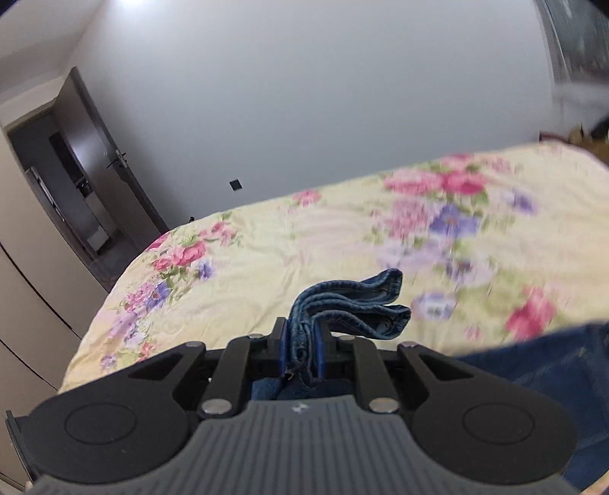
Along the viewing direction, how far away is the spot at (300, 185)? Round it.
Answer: ~205 centimeters
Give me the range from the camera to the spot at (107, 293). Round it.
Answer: ~169 centimeters
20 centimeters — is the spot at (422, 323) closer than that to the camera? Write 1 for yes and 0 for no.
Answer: 0
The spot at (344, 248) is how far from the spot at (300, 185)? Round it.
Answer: ~149 centimeters
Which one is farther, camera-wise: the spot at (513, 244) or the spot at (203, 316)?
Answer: the spot at (203, 316)
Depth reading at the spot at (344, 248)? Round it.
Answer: ~65 centimeters
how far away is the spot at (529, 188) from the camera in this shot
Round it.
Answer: ~52 centimeters
